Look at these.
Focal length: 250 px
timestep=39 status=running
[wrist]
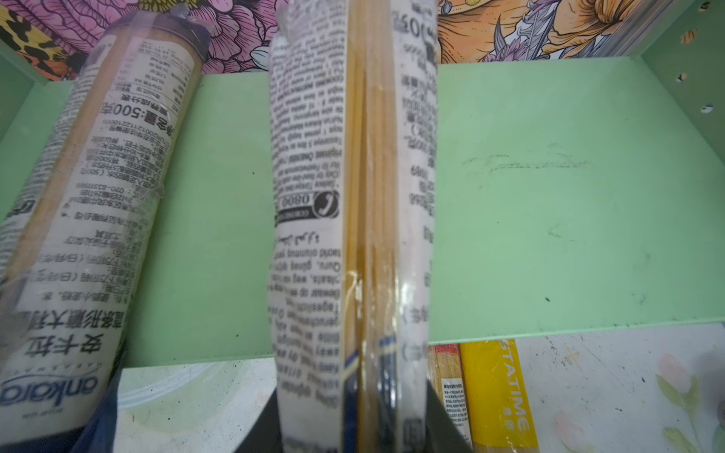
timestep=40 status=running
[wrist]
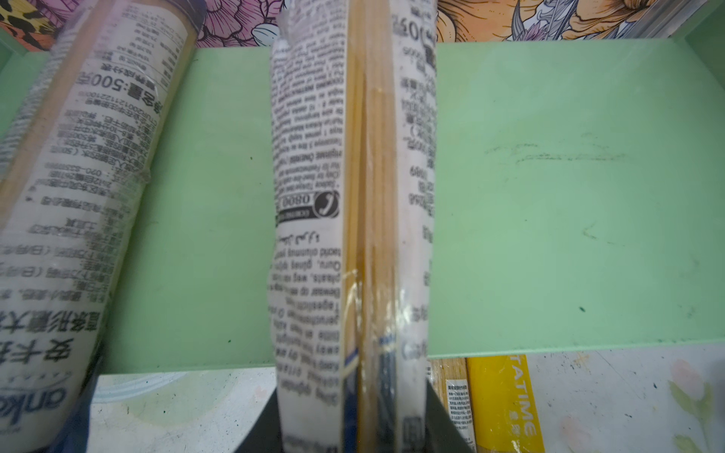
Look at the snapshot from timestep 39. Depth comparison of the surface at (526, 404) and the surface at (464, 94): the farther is the surface at (526, 404).
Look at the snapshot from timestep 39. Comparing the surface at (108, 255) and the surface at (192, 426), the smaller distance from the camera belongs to the surface at (108, 255).
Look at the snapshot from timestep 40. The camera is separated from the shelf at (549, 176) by 149 millimeters.
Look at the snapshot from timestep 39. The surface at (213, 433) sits 339 millimeters from the camera.
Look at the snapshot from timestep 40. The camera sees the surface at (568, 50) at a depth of 188 millimeters.
